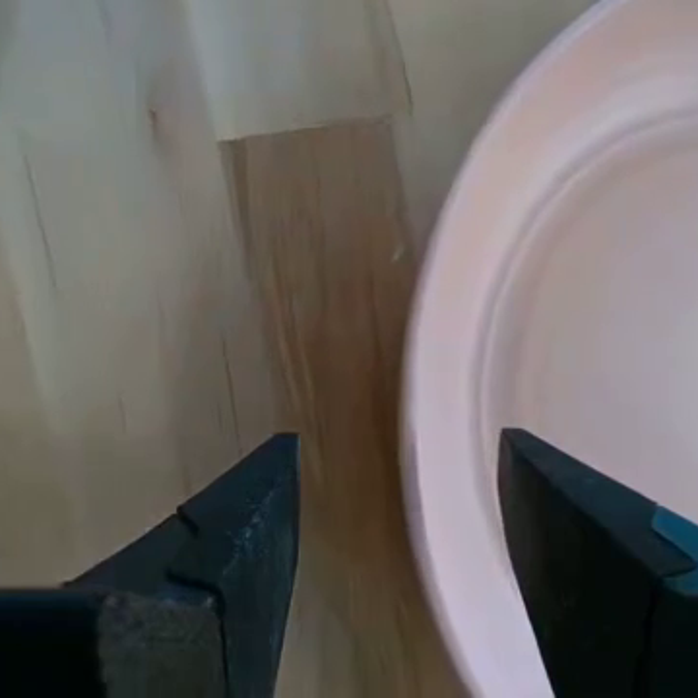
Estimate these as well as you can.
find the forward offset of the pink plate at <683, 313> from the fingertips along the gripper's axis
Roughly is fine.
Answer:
roughly 2 inches
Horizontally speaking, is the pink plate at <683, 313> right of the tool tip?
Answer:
yes
